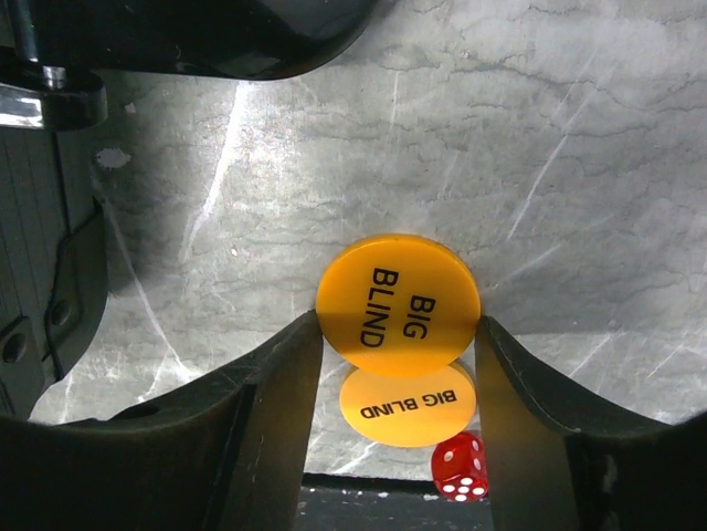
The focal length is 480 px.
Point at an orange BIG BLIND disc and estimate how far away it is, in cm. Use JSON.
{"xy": [396, 292], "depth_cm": 13.9}
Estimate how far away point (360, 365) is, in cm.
15.3
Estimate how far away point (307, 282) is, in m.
0.144
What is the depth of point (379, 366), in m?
0.153
